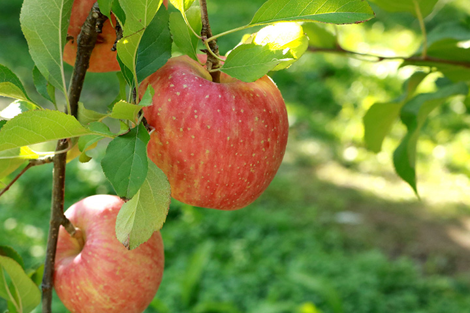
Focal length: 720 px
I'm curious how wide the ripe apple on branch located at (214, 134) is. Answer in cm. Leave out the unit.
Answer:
8.7
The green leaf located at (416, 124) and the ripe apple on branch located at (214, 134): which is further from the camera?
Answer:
green leaf
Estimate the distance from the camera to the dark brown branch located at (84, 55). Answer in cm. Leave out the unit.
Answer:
40.1
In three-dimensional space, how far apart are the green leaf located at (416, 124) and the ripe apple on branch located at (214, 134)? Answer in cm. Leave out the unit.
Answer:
24.5
